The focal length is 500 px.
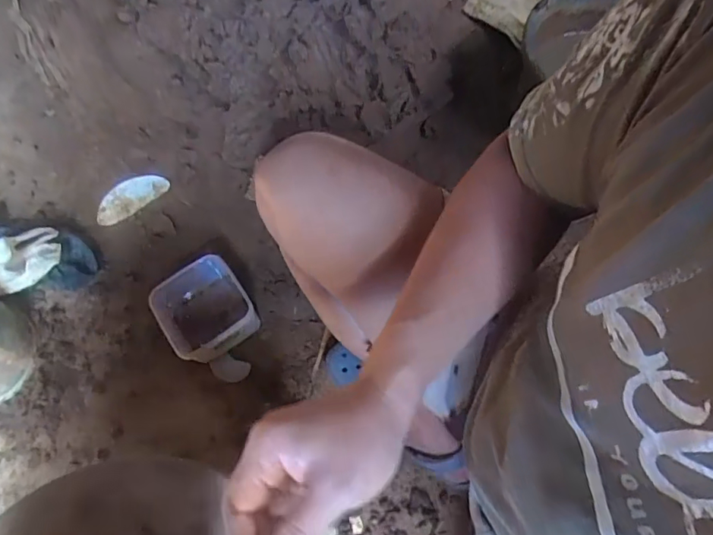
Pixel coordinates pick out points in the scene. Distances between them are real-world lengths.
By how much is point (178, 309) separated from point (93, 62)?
1.927 feet

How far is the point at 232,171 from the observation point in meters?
0.913

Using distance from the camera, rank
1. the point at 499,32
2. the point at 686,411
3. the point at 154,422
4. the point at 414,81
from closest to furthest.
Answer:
the point at 686,411, the point at 154,422, the point at 414,81, the point at 499,32

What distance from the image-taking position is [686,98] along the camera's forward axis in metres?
0.218

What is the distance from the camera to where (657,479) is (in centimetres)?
23.2

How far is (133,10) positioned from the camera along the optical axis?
1013 millimetres

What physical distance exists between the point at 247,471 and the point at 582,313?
0.215m

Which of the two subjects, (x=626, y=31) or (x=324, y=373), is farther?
(x=324, y=373)

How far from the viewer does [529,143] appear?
14.16 inches

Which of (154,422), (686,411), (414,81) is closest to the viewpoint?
(686,411)

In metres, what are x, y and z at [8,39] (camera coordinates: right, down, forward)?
(-0.728, -0.477, 1.046)

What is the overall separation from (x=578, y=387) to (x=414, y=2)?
0.903 m

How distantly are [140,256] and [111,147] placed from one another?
245 millimetres

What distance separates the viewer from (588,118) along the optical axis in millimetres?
294

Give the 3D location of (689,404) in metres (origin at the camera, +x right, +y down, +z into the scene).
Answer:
(0.139, 0.057, 0.209)

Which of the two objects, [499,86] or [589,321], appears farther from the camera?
[499,86]

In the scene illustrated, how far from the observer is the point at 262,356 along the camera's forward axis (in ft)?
2.697

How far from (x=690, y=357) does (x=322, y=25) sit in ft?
2.667

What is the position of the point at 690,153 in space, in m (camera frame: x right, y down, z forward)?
(0.142, -0.049, 0.213)

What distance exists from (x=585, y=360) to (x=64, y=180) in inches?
38.13

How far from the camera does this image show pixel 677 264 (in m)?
0.215

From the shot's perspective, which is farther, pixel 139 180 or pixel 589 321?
pixel 139 180

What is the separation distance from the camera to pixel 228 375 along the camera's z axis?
814mm
